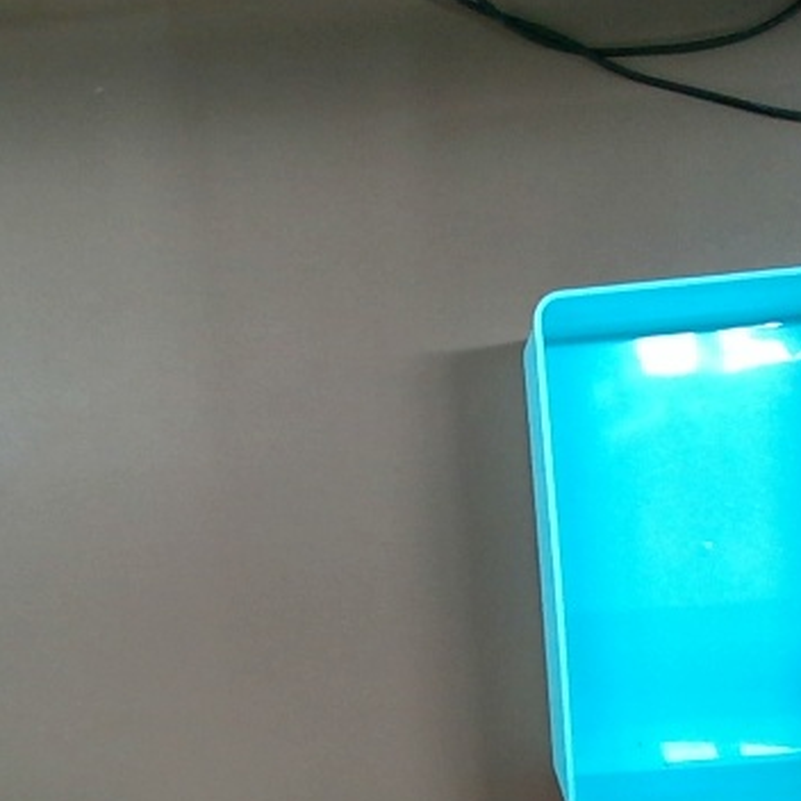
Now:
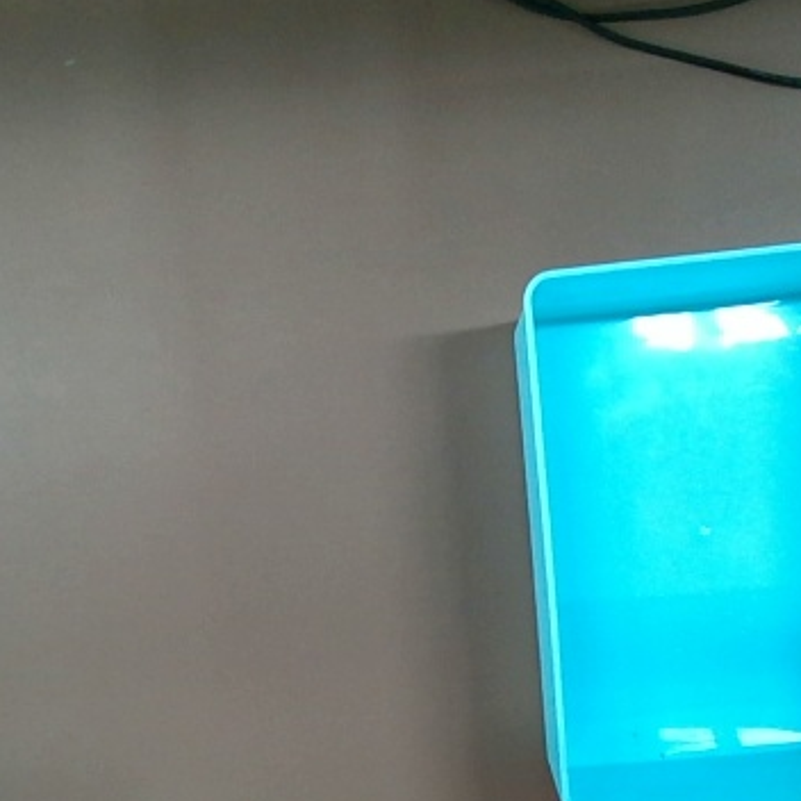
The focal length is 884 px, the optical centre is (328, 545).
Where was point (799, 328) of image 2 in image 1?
[800, 351]
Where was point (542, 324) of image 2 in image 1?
[551, 343]
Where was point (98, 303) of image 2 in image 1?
[122, 320]
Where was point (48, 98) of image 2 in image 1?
[77, 124]
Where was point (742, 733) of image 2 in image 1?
[744, 745]
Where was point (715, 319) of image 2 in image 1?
[718, 340]
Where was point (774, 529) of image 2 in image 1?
[776, 543]
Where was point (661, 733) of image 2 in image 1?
[664, 746]
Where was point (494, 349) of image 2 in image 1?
[505, 367]
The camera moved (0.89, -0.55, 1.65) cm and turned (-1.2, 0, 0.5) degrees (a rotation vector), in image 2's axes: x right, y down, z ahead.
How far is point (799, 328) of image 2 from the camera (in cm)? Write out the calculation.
In image 1: (800, 351)
Lens distortion: small
With the camera's turn undone = (800, 351) rotated by (1.2, 0, -0.5) degrees = (801, 327)
Shift in x = 801 - 799 = 2 px, too small to triangulate
Estimated depth ≈ 54.5 cm
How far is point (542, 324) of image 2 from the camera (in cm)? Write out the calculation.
In image 1: (551, 343)
Lens distortion: small
With the camera's turn undone = (551, 343) rotated by (1.2, 0, -0.5) degrees = (550, 321)
Shift in x = 550 - 542 = 8 px, too small to triangulate
Estimated depth ≈ 55.4 cm
